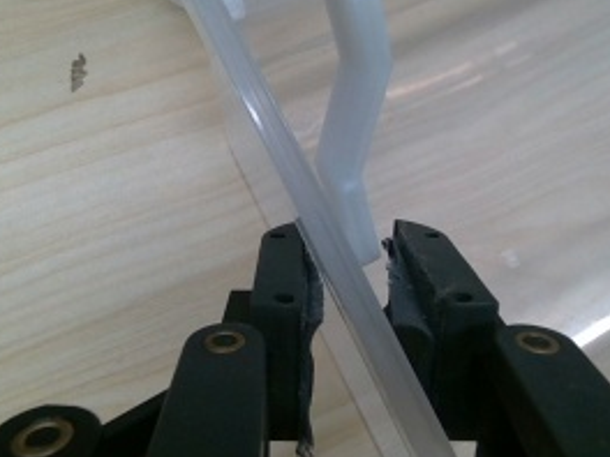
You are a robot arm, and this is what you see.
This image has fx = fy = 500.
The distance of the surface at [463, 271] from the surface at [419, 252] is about 1 cm.
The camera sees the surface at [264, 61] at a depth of 20 cm.
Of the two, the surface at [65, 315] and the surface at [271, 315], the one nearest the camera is the surface at [271, 315].
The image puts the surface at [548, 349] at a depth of 7 cm.
